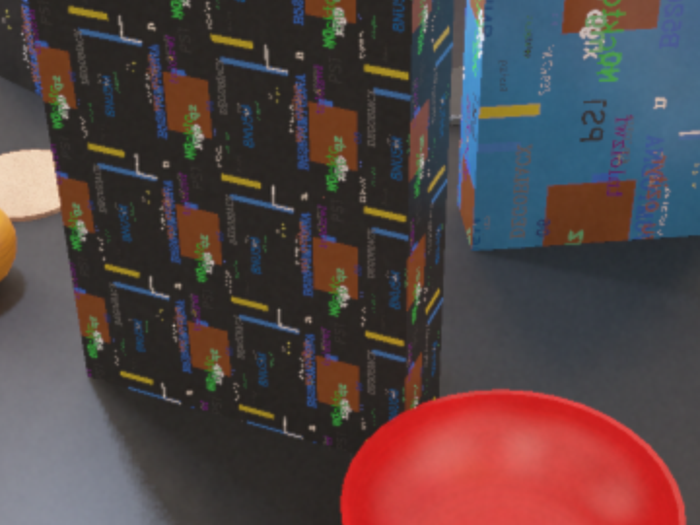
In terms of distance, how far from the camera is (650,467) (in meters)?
0.73

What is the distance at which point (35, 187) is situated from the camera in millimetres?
1008

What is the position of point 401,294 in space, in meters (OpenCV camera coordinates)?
(0.026, 0.016, 0.717)

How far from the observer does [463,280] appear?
3.031ft

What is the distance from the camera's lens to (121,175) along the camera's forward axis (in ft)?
2.45

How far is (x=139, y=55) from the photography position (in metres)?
0.70

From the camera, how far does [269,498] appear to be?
77.0 centimetres

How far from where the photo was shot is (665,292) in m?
0.91

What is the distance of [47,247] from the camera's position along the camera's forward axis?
957 mm

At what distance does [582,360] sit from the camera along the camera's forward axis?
2.819 feet
